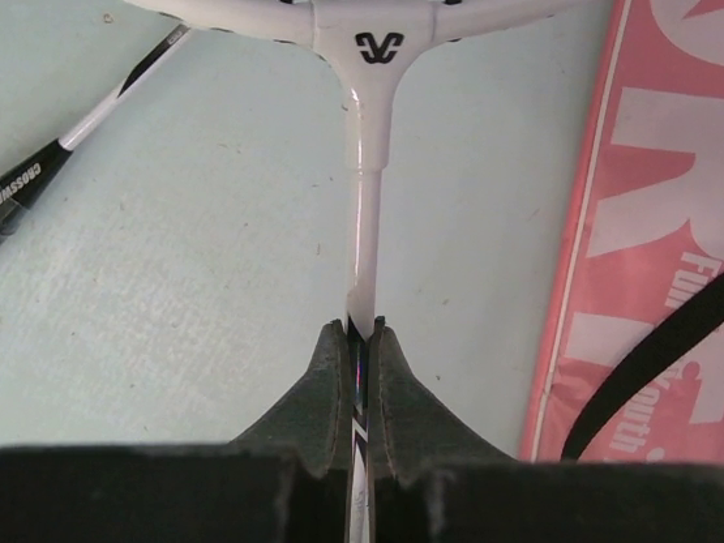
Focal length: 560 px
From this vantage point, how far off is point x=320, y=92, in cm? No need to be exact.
27

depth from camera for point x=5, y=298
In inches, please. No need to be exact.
11

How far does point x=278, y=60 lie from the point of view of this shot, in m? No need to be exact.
0.27

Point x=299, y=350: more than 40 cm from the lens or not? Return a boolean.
False

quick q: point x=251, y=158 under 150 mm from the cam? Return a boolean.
False

